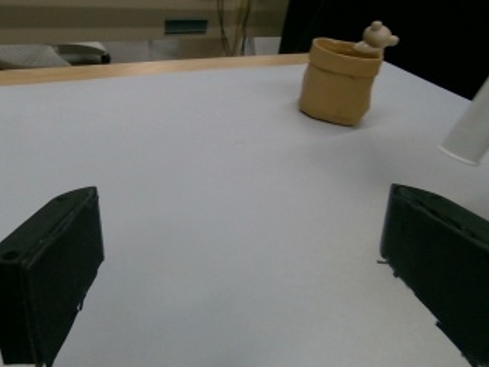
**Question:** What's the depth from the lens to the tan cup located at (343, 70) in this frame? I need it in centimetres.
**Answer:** It's 34.7 cm away.

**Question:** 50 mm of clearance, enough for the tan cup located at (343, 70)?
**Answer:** No.

